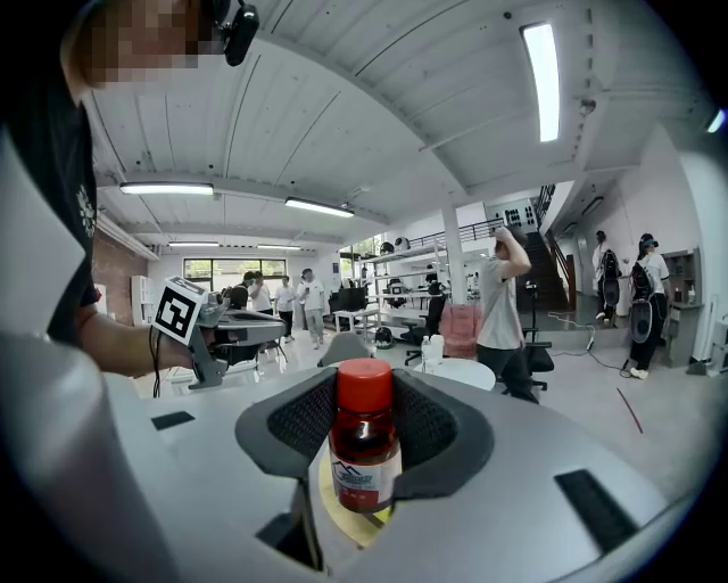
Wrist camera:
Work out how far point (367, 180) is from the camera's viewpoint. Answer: 2.47 m
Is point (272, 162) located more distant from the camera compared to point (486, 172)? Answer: No
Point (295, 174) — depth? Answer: 2.12 m
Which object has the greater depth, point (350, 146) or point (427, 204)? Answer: Point (427, 204)
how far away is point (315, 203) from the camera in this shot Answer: 2.42 m
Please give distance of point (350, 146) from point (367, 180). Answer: 0.80 m
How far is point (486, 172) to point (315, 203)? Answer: 2.70 m
